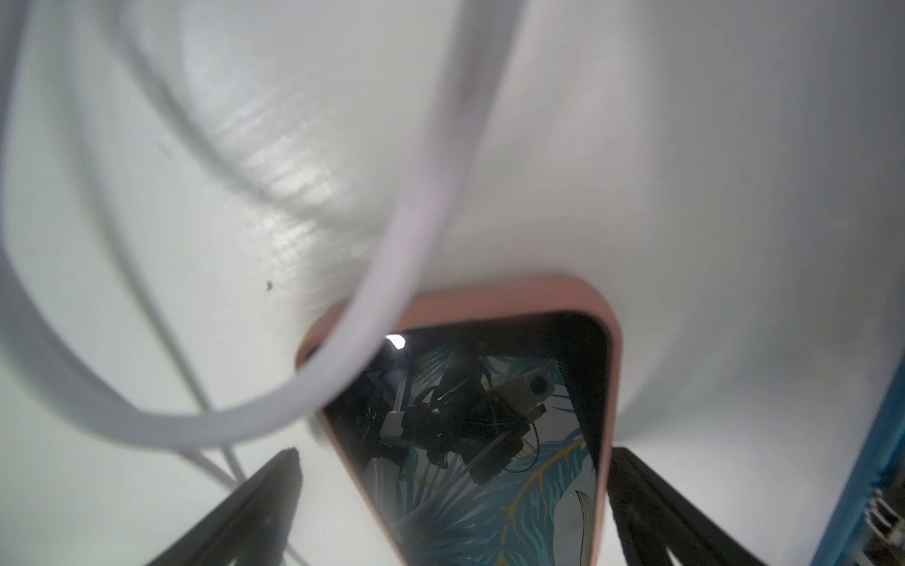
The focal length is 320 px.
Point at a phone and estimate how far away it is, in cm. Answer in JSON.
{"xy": [469, 429], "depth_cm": 8.1}
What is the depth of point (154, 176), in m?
0.063
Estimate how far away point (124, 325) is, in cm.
8.2
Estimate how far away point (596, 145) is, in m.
0.060
